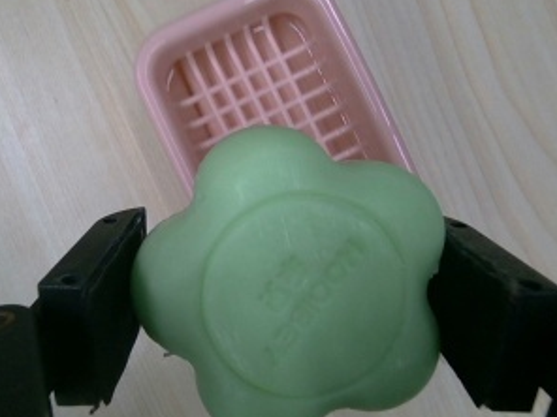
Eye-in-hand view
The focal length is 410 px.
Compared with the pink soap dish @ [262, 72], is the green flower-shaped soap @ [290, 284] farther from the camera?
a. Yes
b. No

b. No

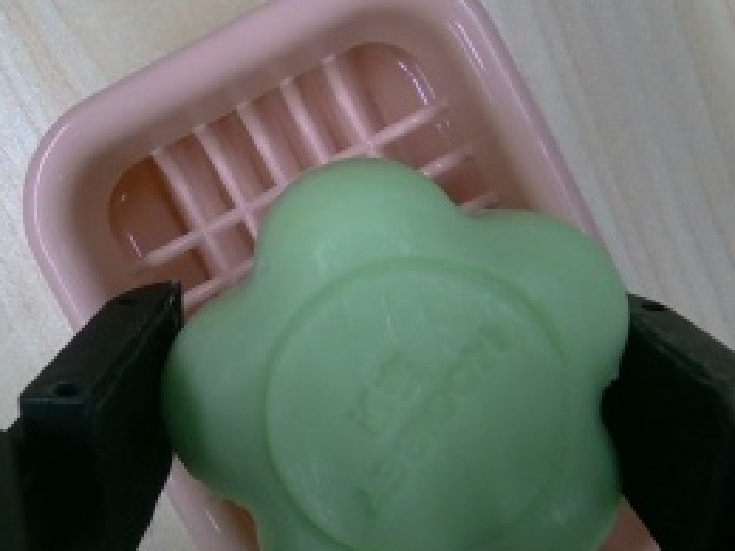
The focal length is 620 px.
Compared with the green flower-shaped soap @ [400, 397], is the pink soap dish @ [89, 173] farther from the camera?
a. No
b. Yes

b. Yes

